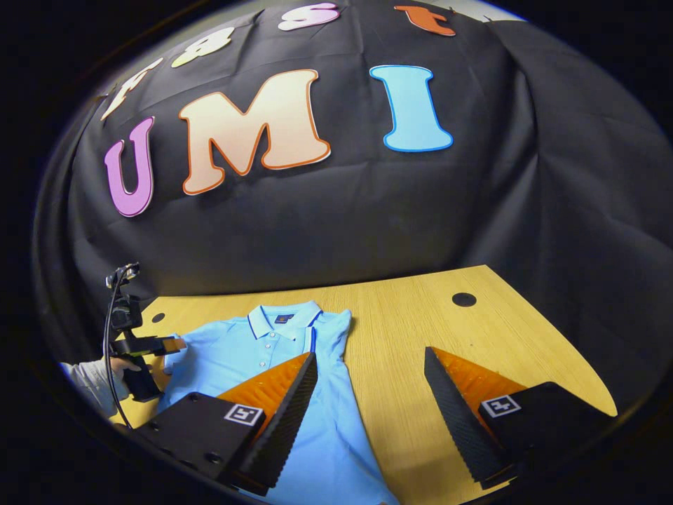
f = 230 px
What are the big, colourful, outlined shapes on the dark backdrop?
Cut-out letters
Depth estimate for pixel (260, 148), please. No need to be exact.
42 centimetres
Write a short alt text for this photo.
A gripper's view of a polo shirt laid on a wooden table, with a dark curtain and colourful letters behind it.
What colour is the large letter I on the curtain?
The large letter I is blue.
